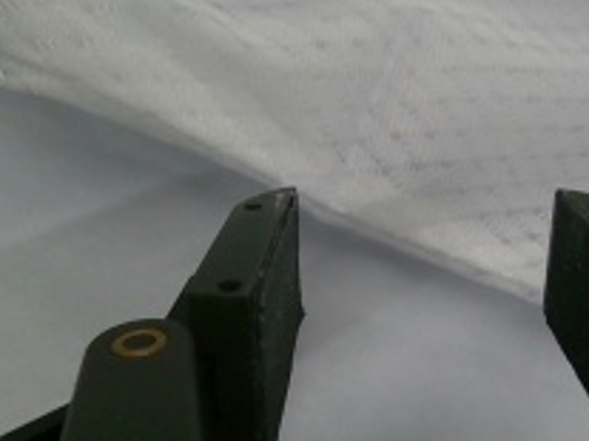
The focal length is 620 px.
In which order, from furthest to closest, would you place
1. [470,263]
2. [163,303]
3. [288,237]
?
[470,263] → [163,303] → [288,237]

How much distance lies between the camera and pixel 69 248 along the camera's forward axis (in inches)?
4.86

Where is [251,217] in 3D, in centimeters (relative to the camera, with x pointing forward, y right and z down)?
(9.5, -0.6, 0.0)

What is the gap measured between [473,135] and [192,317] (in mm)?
104

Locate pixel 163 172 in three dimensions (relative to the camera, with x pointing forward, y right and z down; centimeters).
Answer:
(13.4, -2.7, -1.0)

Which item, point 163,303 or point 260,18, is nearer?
point 163,303

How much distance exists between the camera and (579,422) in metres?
0.14

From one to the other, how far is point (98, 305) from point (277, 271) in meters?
0.05

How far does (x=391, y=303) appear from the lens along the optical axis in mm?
136

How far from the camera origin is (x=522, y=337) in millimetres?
142

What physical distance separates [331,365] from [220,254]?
0.178 feet

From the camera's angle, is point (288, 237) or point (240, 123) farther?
point (240, 123)

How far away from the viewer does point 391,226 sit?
14.4cm

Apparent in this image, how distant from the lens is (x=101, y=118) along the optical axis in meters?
0.13

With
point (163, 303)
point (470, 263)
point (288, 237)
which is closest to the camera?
point (288, 237)

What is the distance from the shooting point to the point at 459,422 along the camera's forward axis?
13.2 centimetres

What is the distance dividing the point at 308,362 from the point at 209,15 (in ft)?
0.27

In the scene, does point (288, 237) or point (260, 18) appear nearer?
point (288, 237)

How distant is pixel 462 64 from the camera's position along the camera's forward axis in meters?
0.16

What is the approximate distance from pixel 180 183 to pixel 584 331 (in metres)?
0.09

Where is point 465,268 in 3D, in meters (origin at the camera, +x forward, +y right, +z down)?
(0.145, 0.041, 0.012)

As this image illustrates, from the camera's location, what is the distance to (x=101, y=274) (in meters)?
0.12

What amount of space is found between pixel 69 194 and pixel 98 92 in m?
0.02
